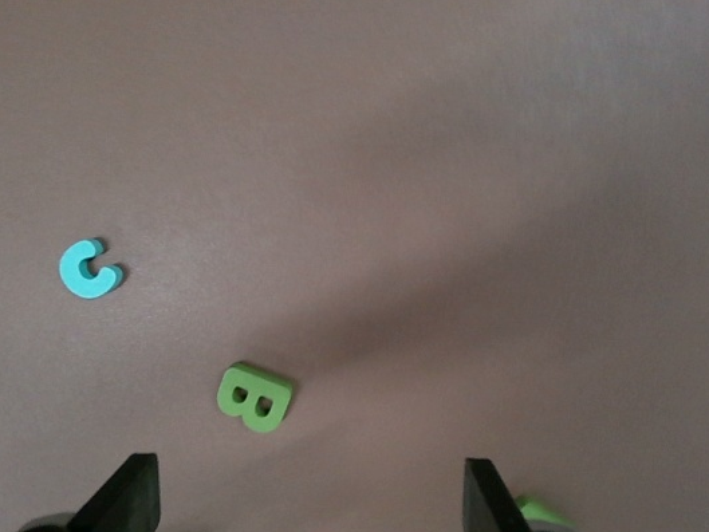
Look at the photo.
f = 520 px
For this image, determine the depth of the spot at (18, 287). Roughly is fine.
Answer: 23 cm.
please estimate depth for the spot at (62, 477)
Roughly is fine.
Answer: 24 cm.
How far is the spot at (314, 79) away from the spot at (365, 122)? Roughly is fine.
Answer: 3 cm.
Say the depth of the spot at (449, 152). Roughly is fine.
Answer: 23 cm.
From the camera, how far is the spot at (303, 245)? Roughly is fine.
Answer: 23 cm.
